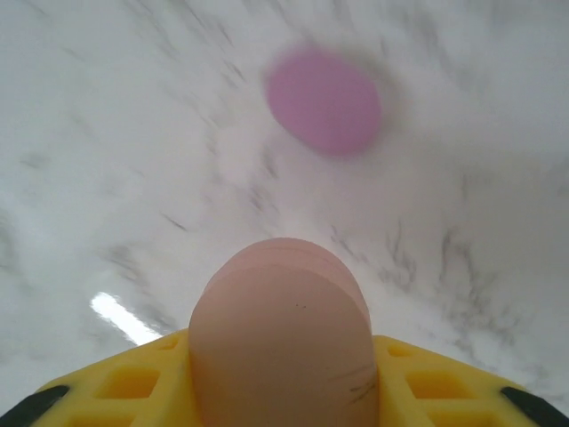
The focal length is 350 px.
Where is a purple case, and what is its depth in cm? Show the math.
Position in the image: (324, 100)
Opposite edges: (271, 70), (378, 132)
Apparent span = √((378 − 271)² + (132 − 70)²) = 124 px
Real span ≈ 5.9 cm
Depth = focal length × real span / apparent span = 350 × 5.9 / 124 = 16.7 cm
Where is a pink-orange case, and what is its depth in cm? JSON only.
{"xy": [281, 325], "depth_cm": 7.3}
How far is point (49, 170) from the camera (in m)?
0.21
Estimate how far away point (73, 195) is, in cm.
20.9
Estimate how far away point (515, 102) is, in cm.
16.9
